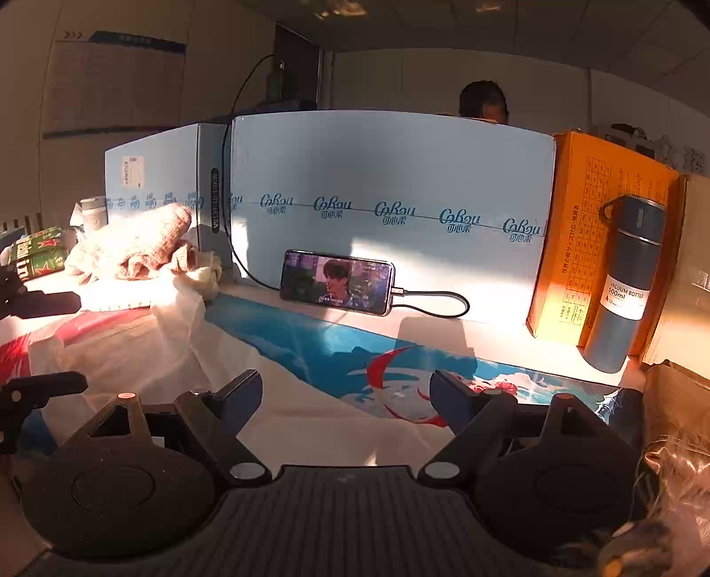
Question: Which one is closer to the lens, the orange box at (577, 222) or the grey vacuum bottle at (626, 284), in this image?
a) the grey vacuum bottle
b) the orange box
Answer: a

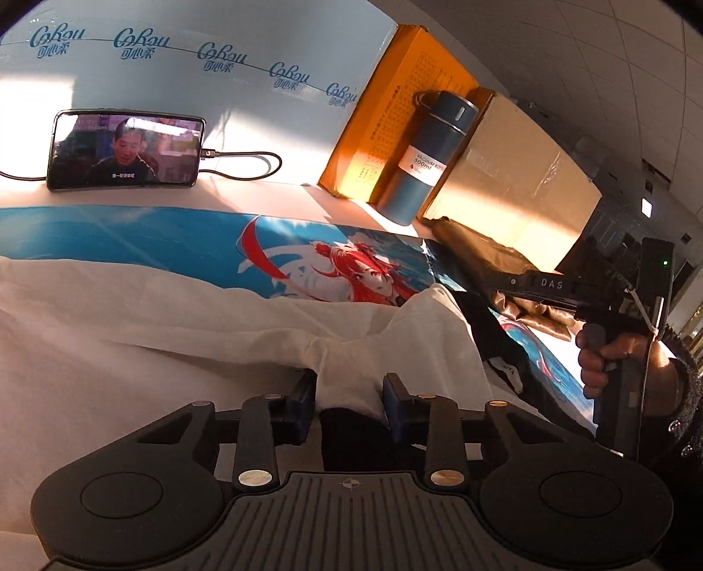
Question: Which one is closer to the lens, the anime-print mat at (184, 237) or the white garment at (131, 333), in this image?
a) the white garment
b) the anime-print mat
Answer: a

